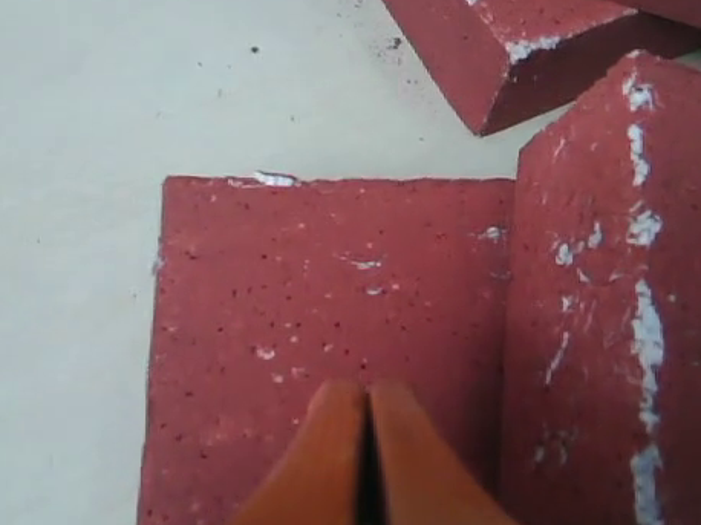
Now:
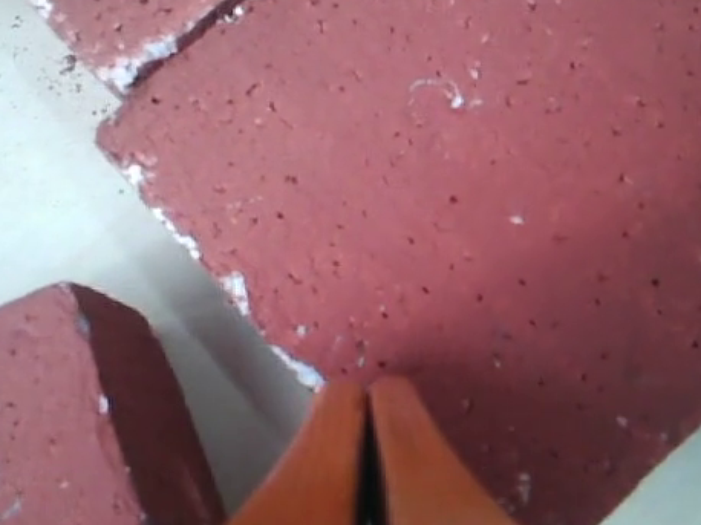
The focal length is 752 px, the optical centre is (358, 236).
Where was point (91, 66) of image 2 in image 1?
[501, 40]
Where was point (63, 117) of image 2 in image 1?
[384, 77]
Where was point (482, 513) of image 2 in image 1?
on the gripper
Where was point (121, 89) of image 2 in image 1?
[517, 60]
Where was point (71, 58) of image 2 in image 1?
[395, 41]
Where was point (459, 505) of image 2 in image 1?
on the gripper
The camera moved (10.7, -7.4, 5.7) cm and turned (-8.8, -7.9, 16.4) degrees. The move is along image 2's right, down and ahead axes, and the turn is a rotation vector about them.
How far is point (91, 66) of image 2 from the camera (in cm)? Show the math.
Same point in image 1: (501, 40)
Lens distortion: small
With the camera's turn undone = (501, 40) rotated by (8.8, 7.9, -16.4) degrees = (537, -149)
Parallax in x = 537 - 91 = 446 px
Pixels from centre = 537 - 358 = 179 px
Depth = (focal length · move right - pixels from centre · move ahead) / parallax = (752 · 10.7 - 179 · 5.7) / 446 = (8046.4 - 1020.3) / 446 = 7026.1 / 446 = 15.8 cm
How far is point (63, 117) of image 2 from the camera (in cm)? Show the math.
Same point in image 1: (384, 77)
Lens distortion: small
With the camera's turn undone = (384, 77) rotated by (8.8, 7.9, -16.4) degrees = (425, -66)
Parallax in x = 425 - 63 = 362 px
Pixels from centre = 425 - 358 = 67 px
Depth = (focal length · move right - pixels from centre · move ahead) / parallax = (752 · 10.7 - 67 · 5.7) / 362 = (8046.4 - 381.9) / 362 = 7664.5 / 362 = 21.2 cm
